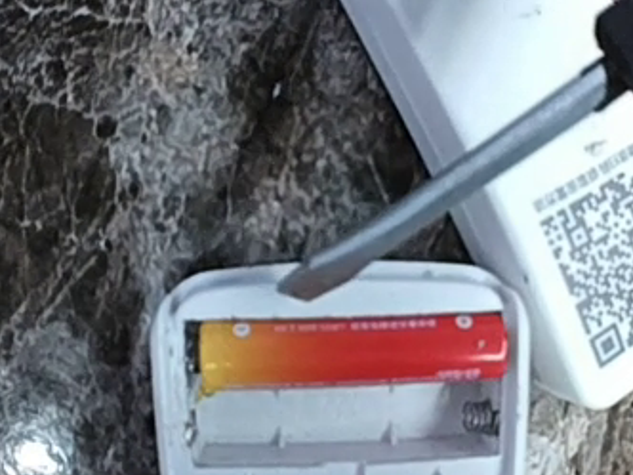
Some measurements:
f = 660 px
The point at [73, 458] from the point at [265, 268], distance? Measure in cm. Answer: around 5 cm
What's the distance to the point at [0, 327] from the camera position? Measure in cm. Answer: around 10 cm
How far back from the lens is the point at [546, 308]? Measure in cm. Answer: around 9 cm
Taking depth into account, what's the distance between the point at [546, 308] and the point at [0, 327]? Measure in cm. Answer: around 8 cm
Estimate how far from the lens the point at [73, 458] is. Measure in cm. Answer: around 10 cm
